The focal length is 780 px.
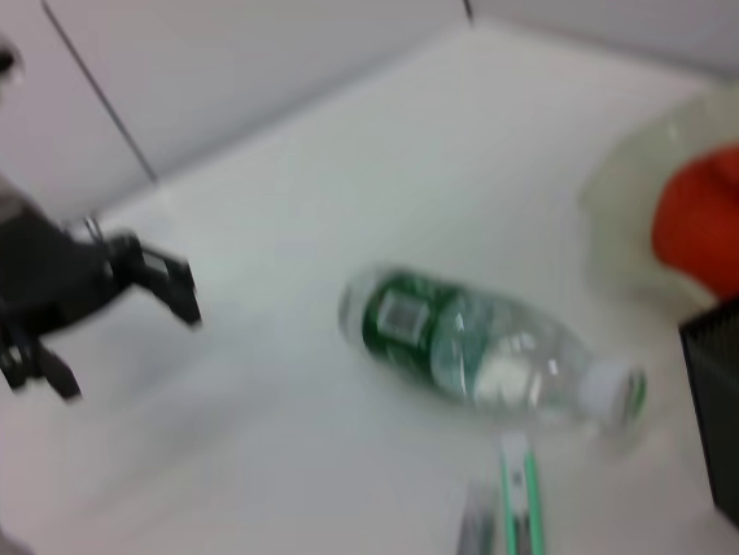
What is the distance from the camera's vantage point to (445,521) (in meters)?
0.371

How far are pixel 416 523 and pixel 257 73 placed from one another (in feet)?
1.946

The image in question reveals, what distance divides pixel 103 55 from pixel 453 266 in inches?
18.12

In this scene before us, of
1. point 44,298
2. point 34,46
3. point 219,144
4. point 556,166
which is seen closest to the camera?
point 44,298

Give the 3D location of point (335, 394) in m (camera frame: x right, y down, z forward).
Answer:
(-0.021, 0.071, 0.471)

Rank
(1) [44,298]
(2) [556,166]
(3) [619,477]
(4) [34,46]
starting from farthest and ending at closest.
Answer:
1. (4) [34,46]
2. (2) [556,166]
3. (1) [44,298]
4. (3) [619,477]

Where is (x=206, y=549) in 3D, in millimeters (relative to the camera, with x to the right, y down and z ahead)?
(-85, 142, 411)

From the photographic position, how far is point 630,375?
0.348m

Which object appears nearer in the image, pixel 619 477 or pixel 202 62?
pixel 619 477

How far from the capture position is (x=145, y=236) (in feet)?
2.437

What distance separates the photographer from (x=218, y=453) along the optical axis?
0.466 metres

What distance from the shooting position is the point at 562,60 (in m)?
0.727

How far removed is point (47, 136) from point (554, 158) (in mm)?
512

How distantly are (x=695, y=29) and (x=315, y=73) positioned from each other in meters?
0.405

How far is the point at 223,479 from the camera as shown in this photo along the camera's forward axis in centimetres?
44.7

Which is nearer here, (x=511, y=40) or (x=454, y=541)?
(x=454, y=541)

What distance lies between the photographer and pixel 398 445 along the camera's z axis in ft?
1.377

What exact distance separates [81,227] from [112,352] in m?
0.275

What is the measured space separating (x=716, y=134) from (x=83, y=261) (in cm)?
37.3

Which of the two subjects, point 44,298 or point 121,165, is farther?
point 121,165

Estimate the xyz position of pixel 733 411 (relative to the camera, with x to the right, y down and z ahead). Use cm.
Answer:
(12.1, 4.5, 26.3)

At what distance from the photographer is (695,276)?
40.3cm

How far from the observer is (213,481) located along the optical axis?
0.449 m
